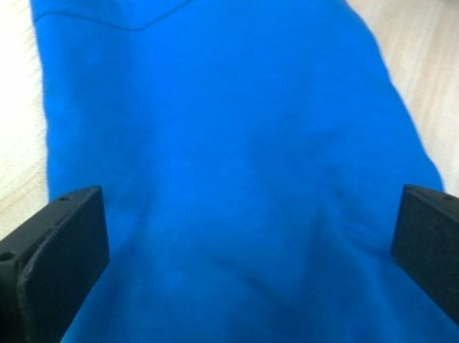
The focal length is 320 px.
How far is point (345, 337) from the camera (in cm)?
9.2
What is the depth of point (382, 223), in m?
0.104
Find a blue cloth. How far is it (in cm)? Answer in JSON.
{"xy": [236, 171], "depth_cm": 10.8}
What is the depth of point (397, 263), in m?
0.093
